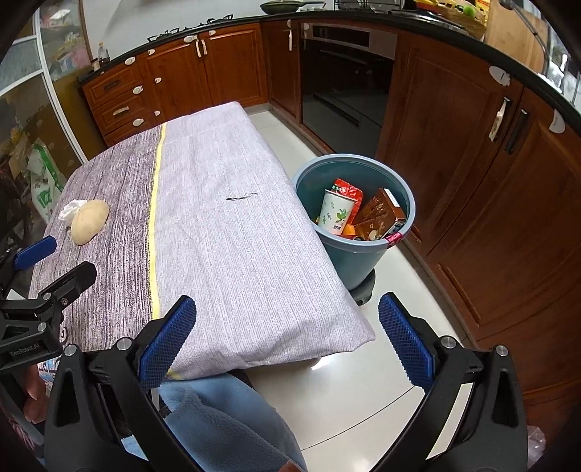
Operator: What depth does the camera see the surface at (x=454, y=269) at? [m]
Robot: about 0.547 m
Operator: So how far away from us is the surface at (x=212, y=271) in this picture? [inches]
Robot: about 9.4 in
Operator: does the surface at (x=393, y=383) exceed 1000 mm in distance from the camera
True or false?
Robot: false
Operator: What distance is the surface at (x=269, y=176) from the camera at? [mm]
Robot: about 327 mm
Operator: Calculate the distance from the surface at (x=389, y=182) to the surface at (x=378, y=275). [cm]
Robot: about 42.6 cm
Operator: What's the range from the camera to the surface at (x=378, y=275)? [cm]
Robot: about 74.4 cm
